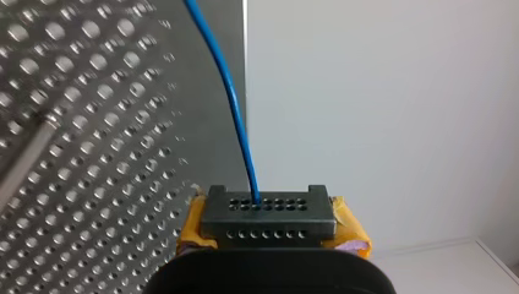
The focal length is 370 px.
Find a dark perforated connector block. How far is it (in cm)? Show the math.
Position in the image: (290, 221)
Opposite edges: (202, 216), (333, 216)
Apparent span = 333 - 202 = 131 px
Physical span ≈ 4.0 cm
Depth = focal length × physical span / apparent span = 370 × 4.0 / 131 = 11.3 cm
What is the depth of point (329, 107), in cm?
102.3
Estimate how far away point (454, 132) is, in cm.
118.7
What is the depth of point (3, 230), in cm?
28.1
